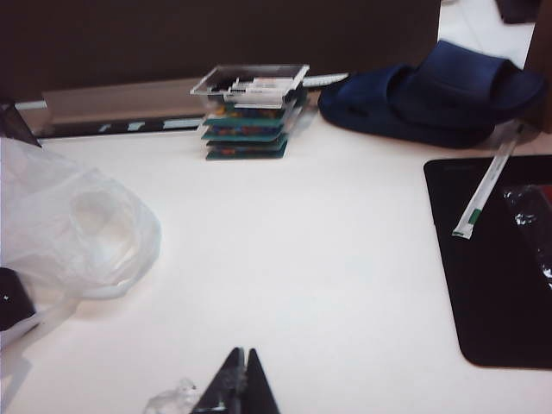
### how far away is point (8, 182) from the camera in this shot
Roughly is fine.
~52 centimetres.

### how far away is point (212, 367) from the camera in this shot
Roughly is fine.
~36 centimetres.

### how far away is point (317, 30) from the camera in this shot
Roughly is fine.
~68 centimetres.

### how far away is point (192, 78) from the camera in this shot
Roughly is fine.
~77 centimetres.

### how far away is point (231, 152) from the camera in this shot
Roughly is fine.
~63 centimetres.

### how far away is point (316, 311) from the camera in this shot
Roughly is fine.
~39 centimetres.

